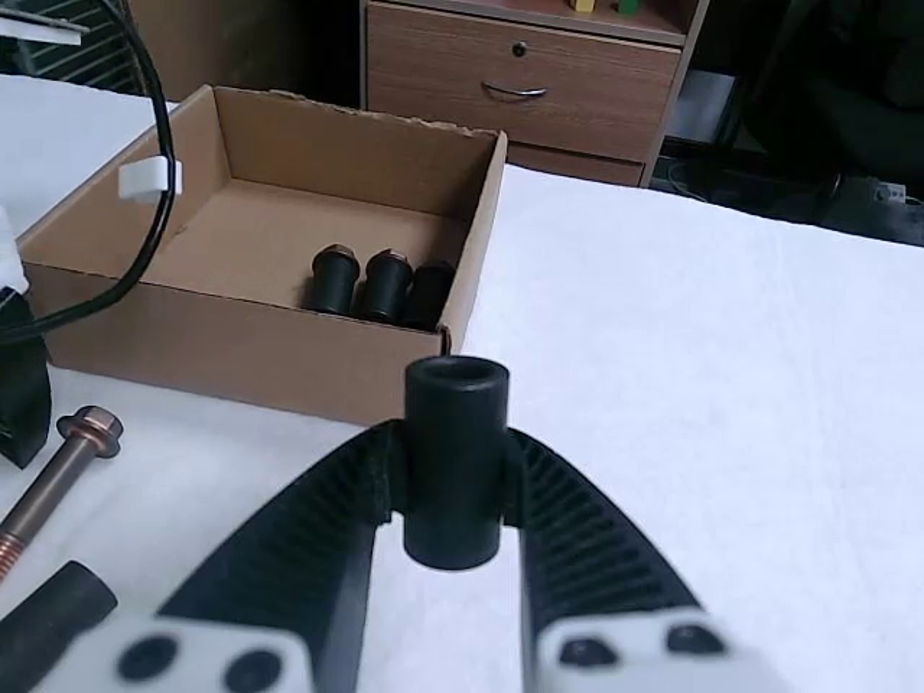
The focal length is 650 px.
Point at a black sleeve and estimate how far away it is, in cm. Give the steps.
Location: (455, 412)
Edges: (449, 570), (461, 355)
Size in pixels = √((461 − 449)² + (570 − 355)²) = 215 px
Actual size ≈ 4.2 cm
Depth = focal length × actual size / size in pixels = 650 × 4.2 / 215 = 12.7 cm
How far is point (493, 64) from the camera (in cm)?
107.2
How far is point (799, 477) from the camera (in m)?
0.255
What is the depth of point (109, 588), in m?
0.182
